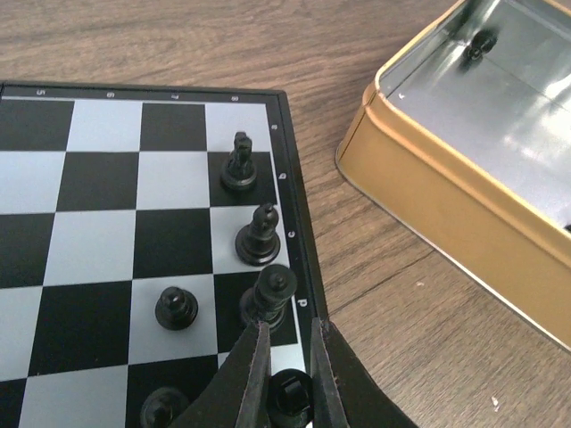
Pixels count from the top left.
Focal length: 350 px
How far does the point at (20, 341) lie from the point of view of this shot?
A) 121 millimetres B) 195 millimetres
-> A
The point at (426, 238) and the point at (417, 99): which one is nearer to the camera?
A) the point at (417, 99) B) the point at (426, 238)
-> B
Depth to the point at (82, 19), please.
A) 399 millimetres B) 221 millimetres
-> B
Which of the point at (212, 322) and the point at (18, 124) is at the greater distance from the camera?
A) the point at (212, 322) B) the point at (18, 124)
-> B
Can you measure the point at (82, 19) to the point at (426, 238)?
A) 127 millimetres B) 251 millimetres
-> B
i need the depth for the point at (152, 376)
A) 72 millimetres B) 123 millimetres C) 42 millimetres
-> B
